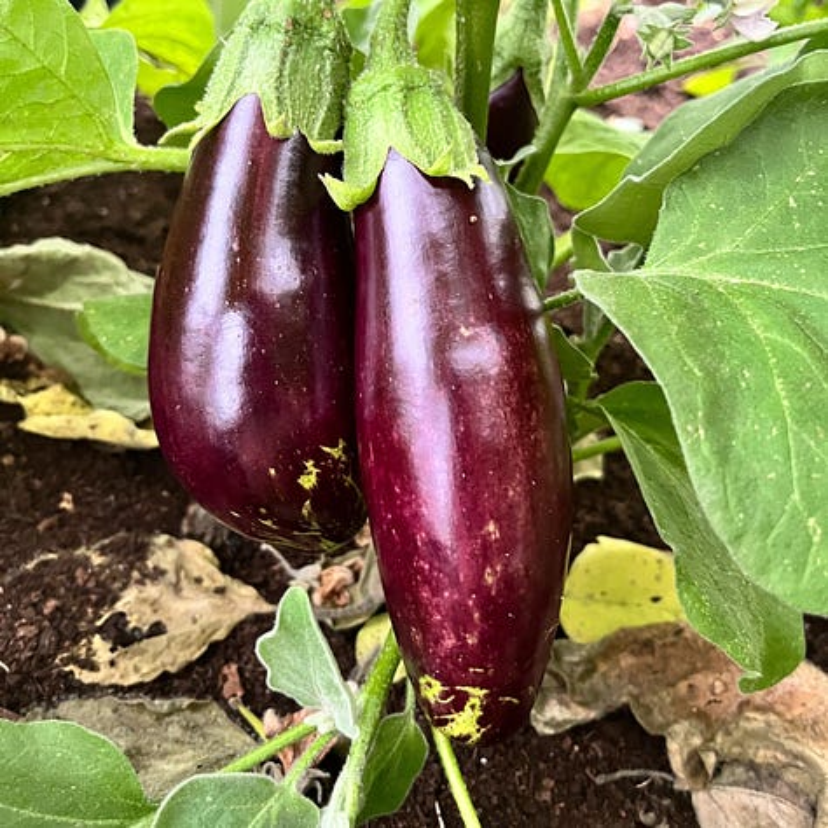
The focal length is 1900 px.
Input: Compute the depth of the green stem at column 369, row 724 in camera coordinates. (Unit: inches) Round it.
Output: Roughly 25 inches.
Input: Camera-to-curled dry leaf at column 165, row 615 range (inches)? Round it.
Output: Depth: 30 inches.
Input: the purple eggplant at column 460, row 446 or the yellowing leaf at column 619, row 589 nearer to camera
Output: The purple eggplant is the nearer one.
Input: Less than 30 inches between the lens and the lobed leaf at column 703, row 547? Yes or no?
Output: yes
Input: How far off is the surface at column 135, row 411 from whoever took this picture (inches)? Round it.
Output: 34 inches or so.
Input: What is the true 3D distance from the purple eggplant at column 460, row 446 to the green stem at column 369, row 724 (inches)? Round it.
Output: About 5 inches.
